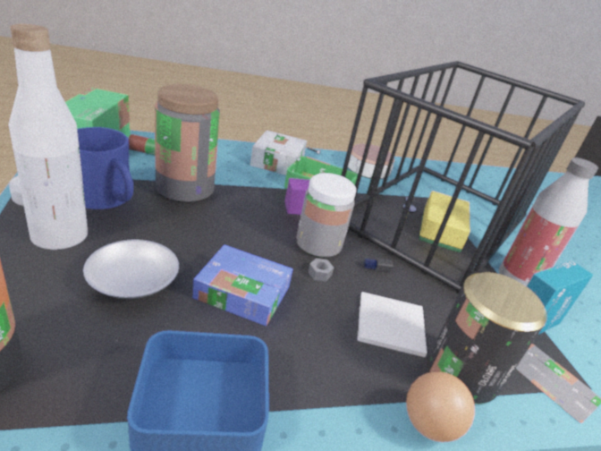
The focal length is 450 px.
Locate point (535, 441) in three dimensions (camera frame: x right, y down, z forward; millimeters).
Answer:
(216, 199, 411)

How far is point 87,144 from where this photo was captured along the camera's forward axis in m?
0.612

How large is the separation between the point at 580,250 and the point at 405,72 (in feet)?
1.361

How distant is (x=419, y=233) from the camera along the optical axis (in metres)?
0.683

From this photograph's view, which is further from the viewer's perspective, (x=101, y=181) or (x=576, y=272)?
(x=101, y=181)

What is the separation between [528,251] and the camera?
1.910 feet

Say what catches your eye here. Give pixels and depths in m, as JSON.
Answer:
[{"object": "box", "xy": [276, 152], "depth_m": 0.748}, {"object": "nut", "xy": [320, 269], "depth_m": 0.544}, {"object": "mug", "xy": [105, 167], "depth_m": 0.564}, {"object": "battery", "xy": [141, 144], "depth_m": 0.727}]

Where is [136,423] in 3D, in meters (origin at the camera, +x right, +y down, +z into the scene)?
(-0.130, 0.157, 0.356)

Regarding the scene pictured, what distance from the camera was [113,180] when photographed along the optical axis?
581 millimetres

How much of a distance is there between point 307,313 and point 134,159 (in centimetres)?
40.6

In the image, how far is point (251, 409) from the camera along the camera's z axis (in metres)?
0.385

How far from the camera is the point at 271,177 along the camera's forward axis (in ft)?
2.462

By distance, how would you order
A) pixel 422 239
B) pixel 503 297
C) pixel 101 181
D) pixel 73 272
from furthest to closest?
pixel 422 239 > pixel 101 181 > pixel 73 272 > pixel 503 297

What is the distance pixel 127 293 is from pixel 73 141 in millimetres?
167

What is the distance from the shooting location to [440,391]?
37.1 centimetres

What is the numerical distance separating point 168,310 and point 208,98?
0.280 metres

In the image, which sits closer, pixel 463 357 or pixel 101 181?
pixel 463 357

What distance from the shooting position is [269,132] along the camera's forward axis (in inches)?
31.94
